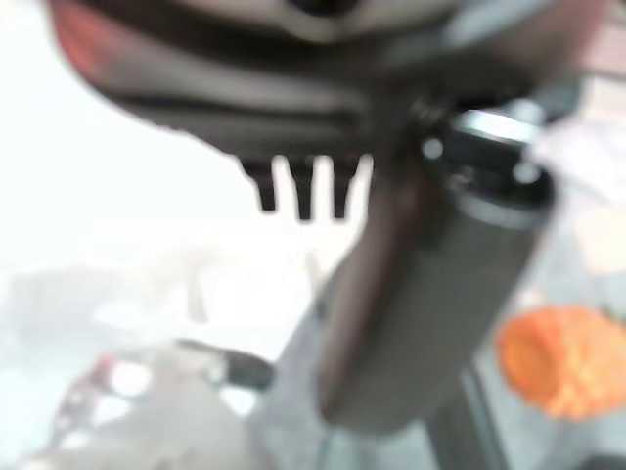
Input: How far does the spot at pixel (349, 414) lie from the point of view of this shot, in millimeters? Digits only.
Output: 93
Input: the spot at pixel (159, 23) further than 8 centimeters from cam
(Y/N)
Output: N.
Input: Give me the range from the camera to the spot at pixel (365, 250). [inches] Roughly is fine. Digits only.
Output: 3
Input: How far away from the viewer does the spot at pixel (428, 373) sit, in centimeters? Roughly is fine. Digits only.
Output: 7
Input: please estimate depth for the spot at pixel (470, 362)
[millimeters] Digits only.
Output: 65
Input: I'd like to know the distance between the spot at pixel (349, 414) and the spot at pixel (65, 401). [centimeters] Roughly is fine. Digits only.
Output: 18
